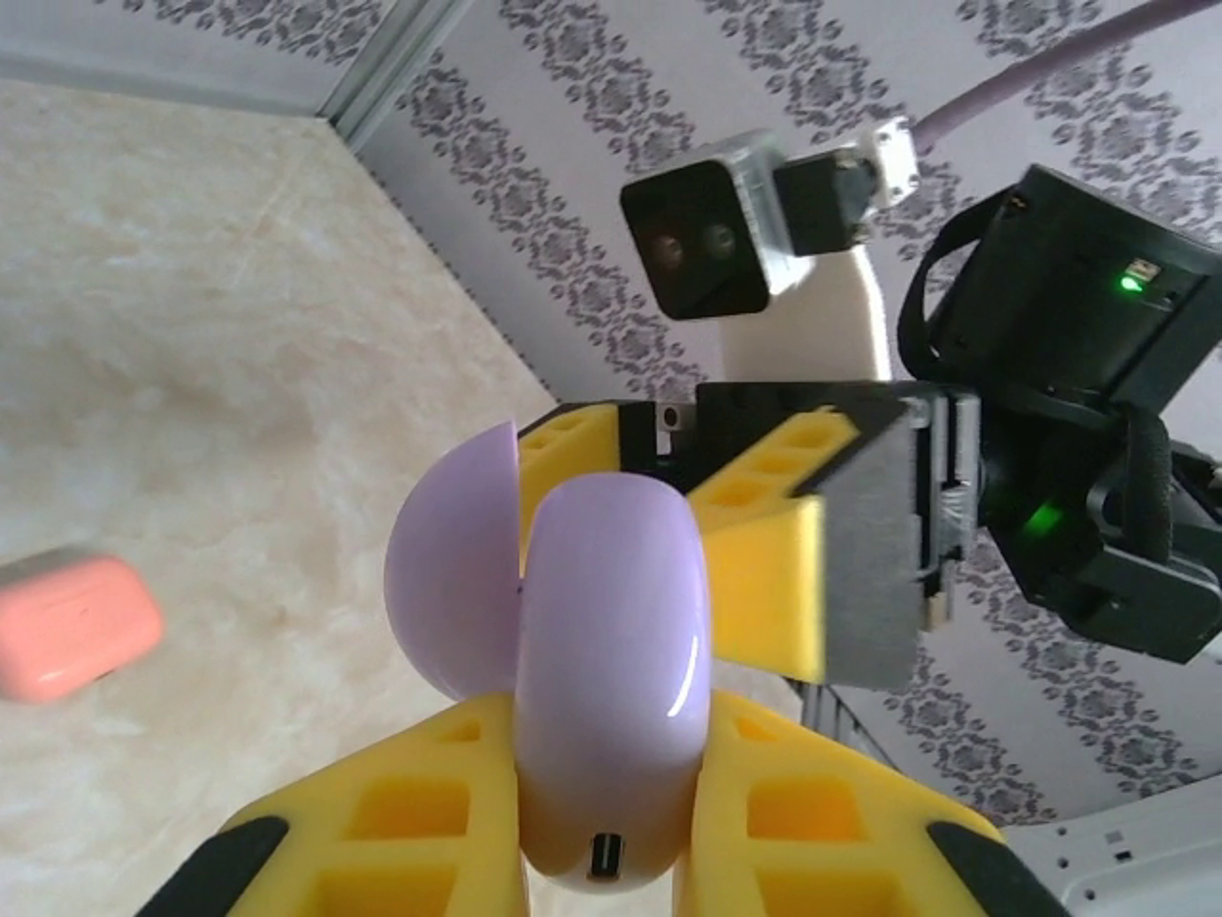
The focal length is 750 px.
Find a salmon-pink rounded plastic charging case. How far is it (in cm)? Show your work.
Location: (79, 616)
Opposite edges: (82, 556), (82, 686)
Size in pixels = 686 - 556 = 130 px
True size ~ 5.0 cm
Depth = focal length * true size / size in pixels = 750 * 5.0 / 130 = 28.8 cm
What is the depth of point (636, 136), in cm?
66.8
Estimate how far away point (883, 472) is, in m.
0.142
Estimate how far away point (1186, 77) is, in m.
0.533
